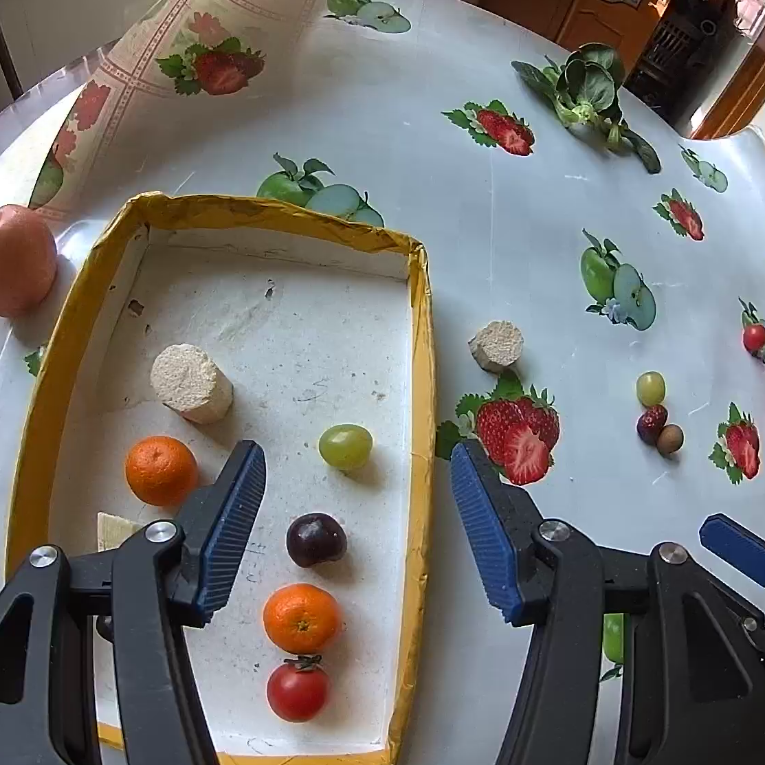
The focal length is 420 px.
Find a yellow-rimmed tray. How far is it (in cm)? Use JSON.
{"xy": [311, 308], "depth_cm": 25.6}
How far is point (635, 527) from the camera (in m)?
0.22
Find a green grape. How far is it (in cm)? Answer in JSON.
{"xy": [345, 445], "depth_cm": 20.2}
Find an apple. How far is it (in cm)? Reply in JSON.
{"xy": [9, 247], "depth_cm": 18.9}
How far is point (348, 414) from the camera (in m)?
0.23
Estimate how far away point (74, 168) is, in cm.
25.6
